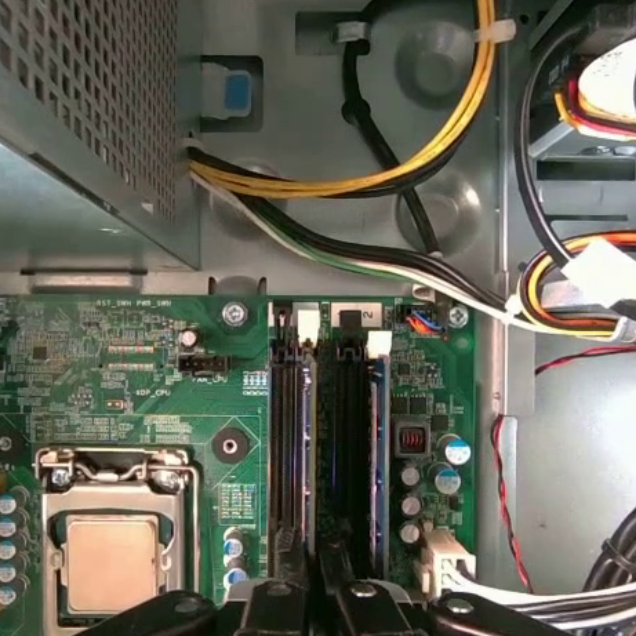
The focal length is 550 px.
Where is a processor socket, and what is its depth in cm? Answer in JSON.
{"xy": [112, 551], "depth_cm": 17.5}
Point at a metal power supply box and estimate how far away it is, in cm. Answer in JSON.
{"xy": [3, 124], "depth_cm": 5.9}
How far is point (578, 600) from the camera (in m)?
0.131
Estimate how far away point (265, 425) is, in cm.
17.8
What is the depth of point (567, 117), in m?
0.137
